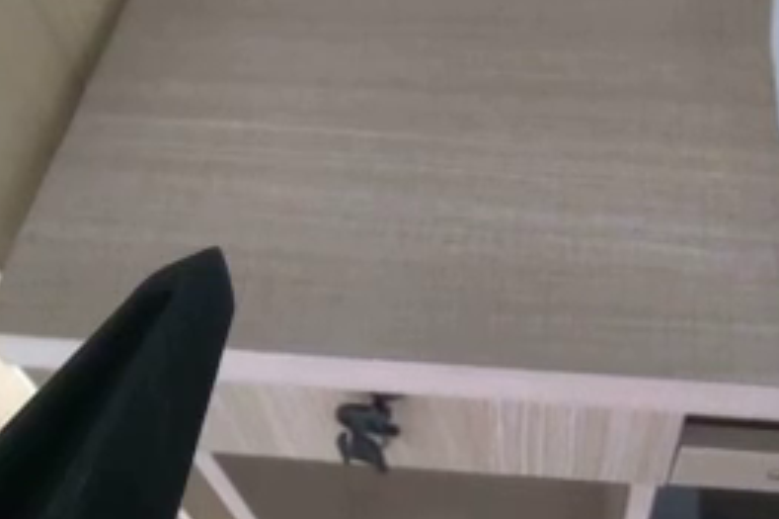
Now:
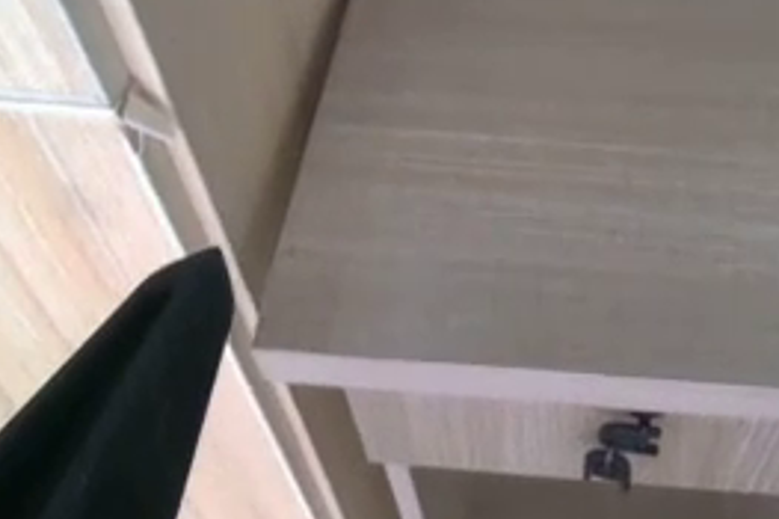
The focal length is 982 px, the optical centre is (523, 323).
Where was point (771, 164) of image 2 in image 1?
[517, 148]
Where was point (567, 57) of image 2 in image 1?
[334, 47]
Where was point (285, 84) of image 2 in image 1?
[45, 75]
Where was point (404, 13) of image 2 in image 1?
[181, 5]
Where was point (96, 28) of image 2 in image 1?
out of view
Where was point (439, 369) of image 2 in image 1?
hidden
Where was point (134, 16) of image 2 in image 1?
out of view
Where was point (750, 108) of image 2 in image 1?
[507, 94]
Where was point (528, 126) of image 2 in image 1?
[284, 113]
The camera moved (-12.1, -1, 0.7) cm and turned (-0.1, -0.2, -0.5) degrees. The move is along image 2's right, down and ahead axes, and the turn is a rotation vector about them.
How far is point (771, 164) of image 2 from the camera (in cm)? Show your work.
Match in image 1: (517, 148)
Lens distortion: small
Corrected for the turn = (517, 148) rotated by (0.1, 0.2, 0.5) degrees = (522, 146)
Disparity in x = 522 - 771 = -249 px
Pixels from centre = 522 - 523 = -1 px
Depth = (focal length * move right - pixels from centre * move ahead) / disparity = (982 * (-12.1) - (-1) * 0.7) / (-249) = (-11882.2 - (-0.7)) / (-249) = -11881.5 / (-249) = 47.7 cm
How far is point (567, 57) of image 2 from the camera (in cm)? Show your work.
Match in image 1: (334, 47)
Lens distortion: small
Corrected for the turn = (334, 47) rotated by (0.1, 0.2, 0.5) degrees = (340, 44)
Disparity in x = 340 - 567 = -227 px
Pixels from centre = 340 - 523 = -183 px
Depth = (focal length * move right - pixels from centre * move ahead) / disparity = (982 * (-12.1) - (-183) * 0.7) / (-227) = (-11882.2 - (-128.1)) / (-227) = -11754.1 / (-227) = 51.8 cm
